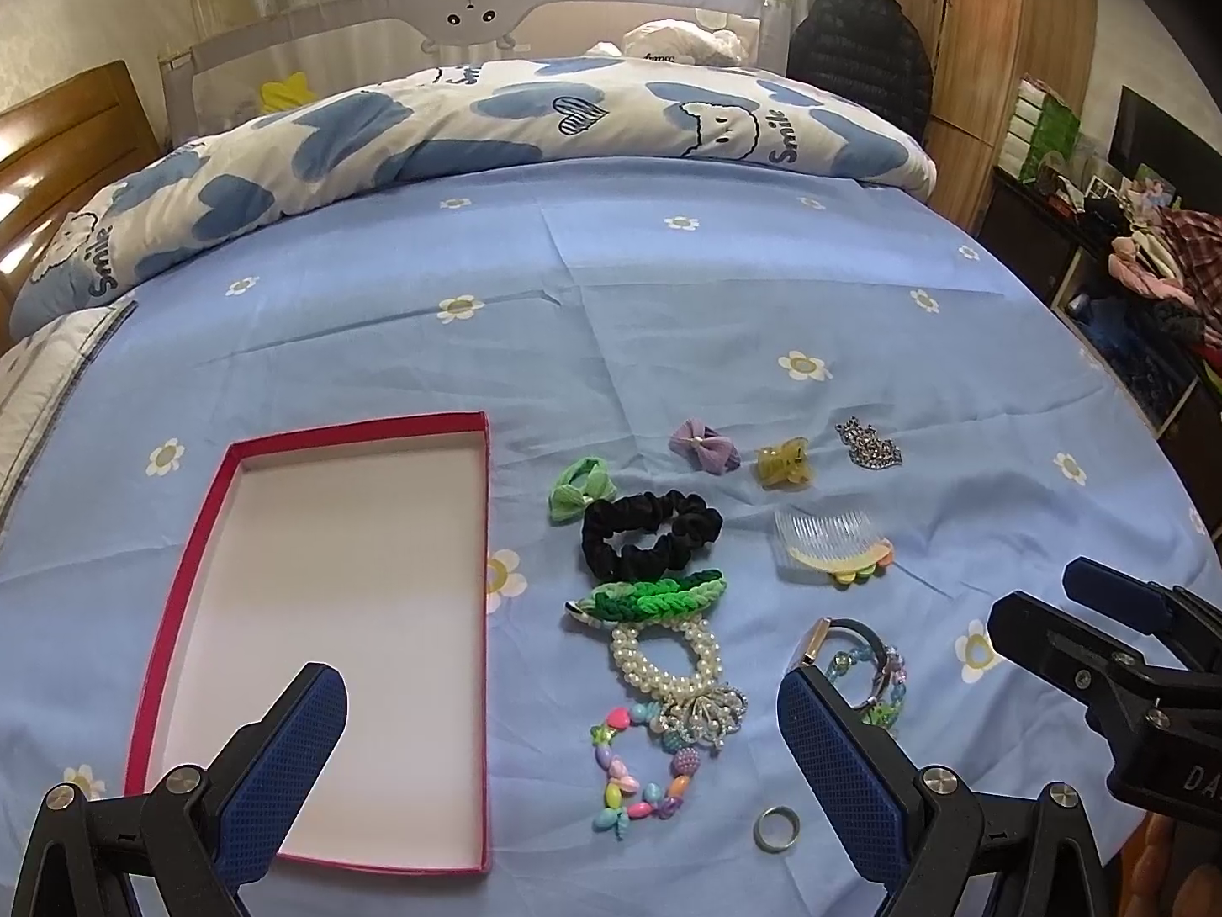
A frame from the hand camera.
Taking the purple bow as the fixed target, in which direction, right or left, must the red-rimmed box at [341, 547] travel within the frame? right
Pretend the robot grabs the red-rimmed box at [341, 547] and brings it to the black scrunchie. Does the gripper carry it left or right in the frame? right
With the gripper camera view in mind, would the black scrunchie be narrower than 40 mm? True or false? false
